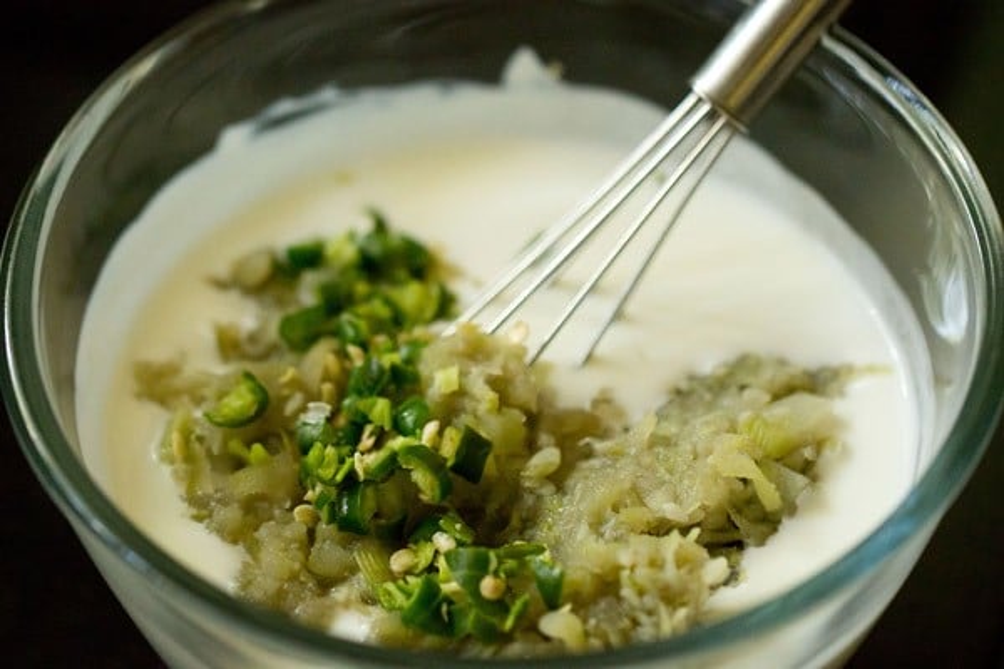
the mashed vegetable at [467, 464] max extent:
0.098 meters.
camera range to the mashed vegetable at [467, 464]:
0.306 meters.
